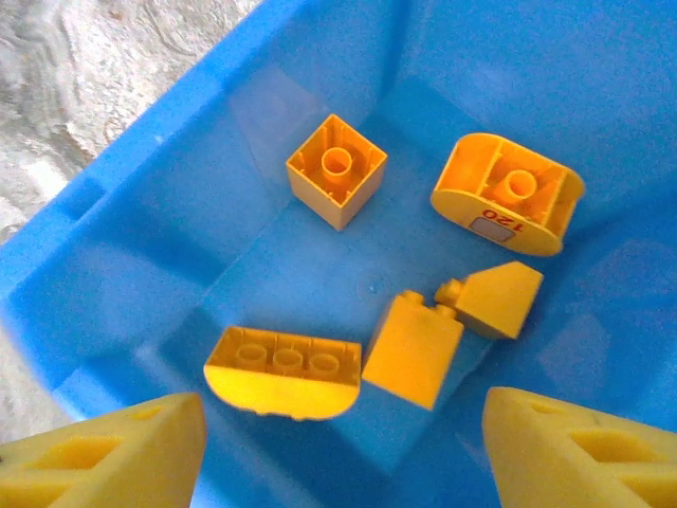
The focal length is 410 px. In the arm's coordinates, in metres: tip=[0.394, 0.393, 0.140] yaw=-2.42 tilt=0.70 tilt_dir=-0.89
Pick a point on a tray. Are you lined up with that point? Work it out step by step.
Tray: at (128, 234)
Spot straight below the gripper: (339, 390)
Error right in the picture ≈ -0.065 m
Error up in the picture ≈ 0.050 m
Picture right, in the arm's axes = (cos(yaw), sin(yaw)) = (cos(-2.42), sin(-2.42)) = (-0.751, -0.661)
Picture up, in the arm's axes = (-sin(yaw), cos(yaw)) = (0.661, -0.751)
Move = error right · picture right + error up · picture up = -0.065 · (-0.751, -0.661) + 0.050 · (0.661, -0.751) = (0.082, 0.005) m
New position = tip + move = (0.394, 0.393) + (0.082, 0.005) = (0.476, 0.398) m
Distance to move = √(0.082² + 0.005²) = 0.082 m
Lined up (within 0.02 m)? 0.082 ≥ 0.02, so no
